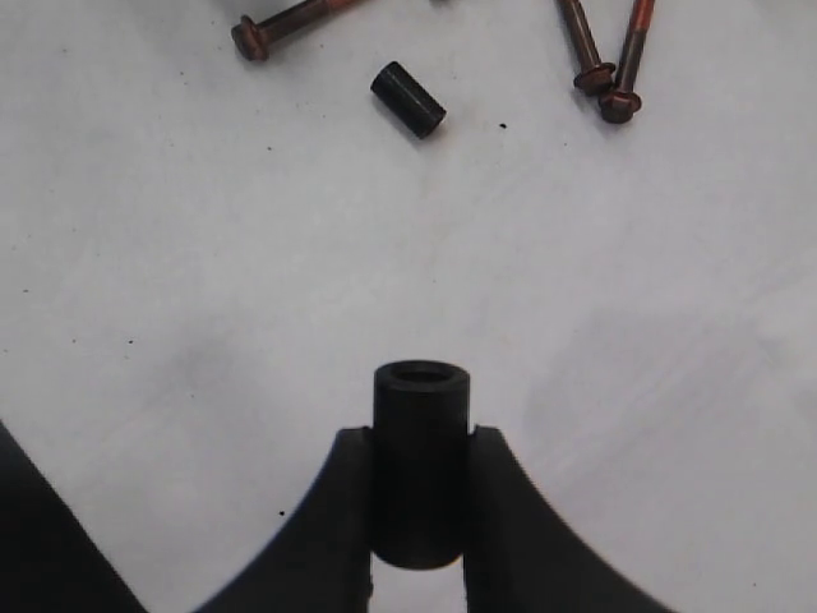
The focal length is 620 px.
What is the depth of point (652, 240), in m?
0.323
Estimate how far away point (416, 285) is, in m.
0.307
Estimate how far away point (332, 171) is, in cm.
30.5
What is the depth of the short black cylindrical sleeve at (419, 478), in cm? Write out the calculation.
True span ≈ 3.7 cm
Opposite edges: (417, 569), (422, 361)
Span in pixels = √((422 − 417)² + (569 − 361)²) = 208 px
Depth = focal length × true span ÷ span in pixels = 620 × 3.7 ÷ 208 = 11.0 cm
